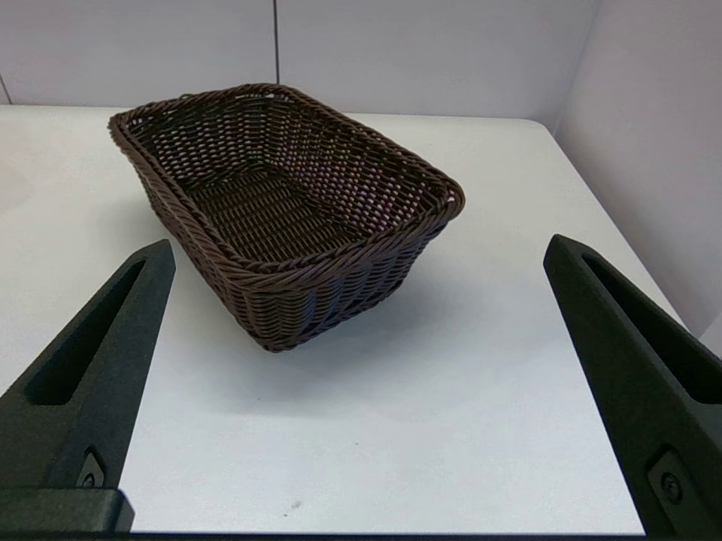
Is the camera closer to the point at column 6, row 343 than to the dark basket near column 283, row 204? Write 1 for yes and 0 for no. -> 1
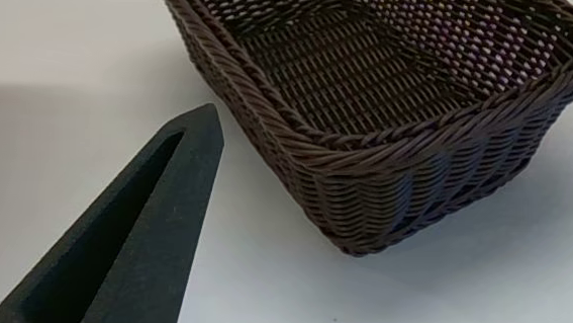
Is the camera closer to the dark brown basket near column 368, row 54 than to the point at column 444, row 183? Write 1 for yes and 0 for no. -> 0
